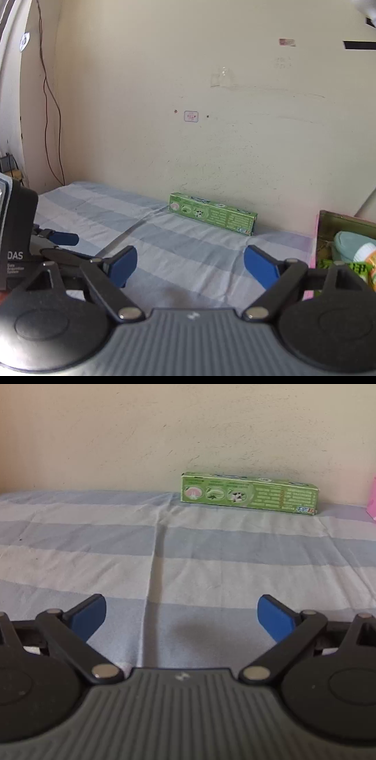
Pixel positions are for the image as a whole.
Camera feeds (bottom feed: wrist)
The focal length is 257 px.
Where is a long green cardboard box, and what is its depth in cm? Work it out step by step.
Location: (249, 498)
Edge pixels: (247, 508), (250, 478)
Span in the image = √((250 − 247)² + (508 − 478)²) = 30 px
True span ≈ 4.0 cm
Depth = focal length × true span ÷ span in the image = 257 × 4.0 ÷ 30 = 34.3 cm
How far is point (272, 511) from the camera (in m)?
0.32
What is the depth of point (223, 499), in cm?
33.1
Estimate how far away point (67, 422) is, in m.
0.33
